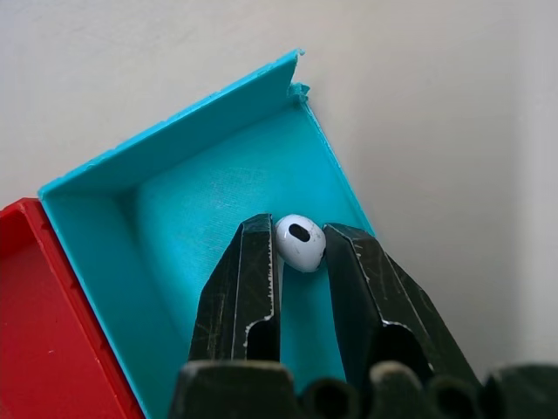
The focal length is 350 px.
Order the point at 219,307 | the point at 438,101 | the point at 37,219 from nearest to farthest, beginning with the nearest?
1. the point at 219,307
2. the point at 37,219
3. the point at 438,101

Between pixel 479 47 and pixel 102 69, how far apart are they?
12.9 cm

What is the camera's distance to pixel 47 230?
0.088m

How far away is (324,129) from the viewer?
0.112 metres

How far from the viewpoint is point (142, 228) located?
0.381 ft

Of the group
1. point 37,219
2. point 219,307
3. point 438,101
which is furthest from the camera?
point 438,101

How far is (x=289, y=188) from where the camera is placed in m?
0.113

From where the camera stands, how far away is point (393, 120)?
11.2cm

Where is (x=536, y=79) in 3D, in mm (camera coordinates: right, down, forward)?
(86, -42, 112)

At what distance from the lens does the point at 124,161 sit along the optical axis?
0.090 meters

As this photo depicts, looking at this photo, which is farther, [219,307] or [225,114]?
[225,114]

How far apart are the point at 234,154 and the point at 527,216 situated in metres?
0.098

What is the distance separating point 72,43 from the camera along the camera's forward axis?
0.122m

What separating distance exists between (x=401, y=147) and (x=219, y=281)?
7.6 centimetres

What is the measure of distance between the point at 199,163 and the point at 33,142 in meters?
0.062

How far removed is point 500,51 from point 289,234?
0.094 meters

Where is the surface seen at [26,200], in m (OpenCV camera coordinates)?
(-0.063, -0.002, 0.087)

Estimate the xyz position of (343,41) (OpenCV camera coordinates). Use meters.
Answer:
(0.023, -0.055, 0.113)

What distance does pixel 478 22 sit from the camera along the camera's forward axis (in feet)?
0.369

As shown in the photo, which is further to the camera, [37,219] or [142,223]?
[142,223]

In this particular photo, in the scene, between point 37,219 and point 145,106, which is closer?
point 37,219

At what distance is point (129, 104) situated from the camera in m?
0.120
